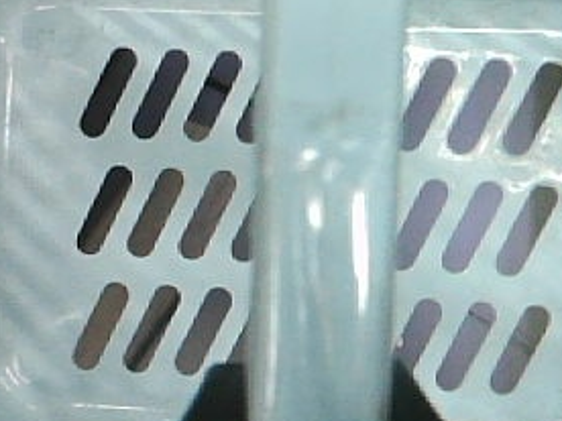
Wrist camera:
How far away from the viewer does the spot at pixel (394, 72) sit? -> I'd say 8.5 cm.
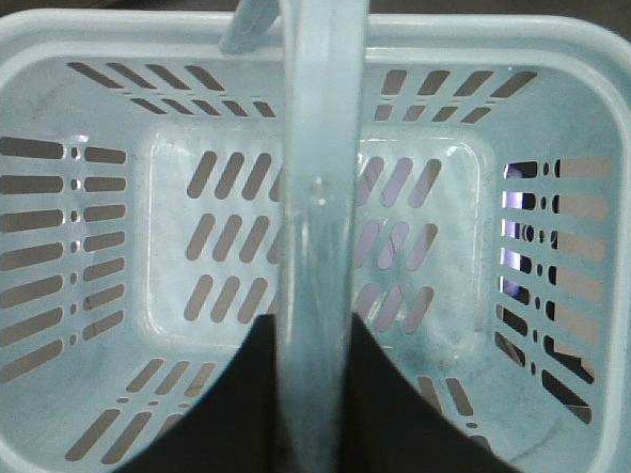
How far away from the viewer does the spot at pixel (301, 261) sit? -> I'd say 8.9 cm.
